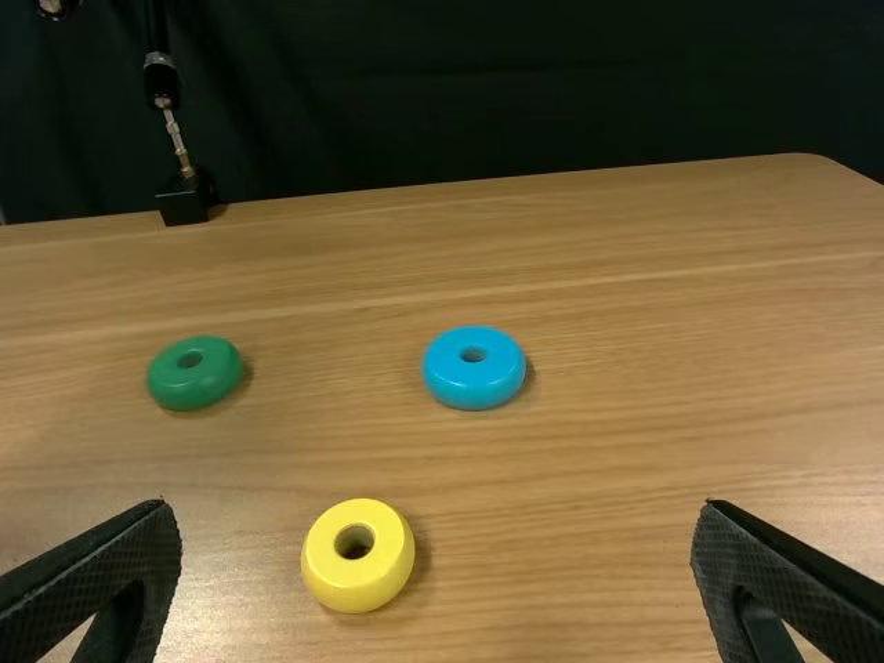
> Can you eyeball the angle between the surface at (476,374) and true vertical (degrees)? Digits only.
85
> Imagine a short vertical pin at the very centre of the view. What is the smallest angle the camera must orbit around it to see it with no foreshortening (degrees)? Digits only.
37
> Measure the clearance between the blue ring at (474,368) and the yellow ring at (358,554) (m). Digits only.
0.08
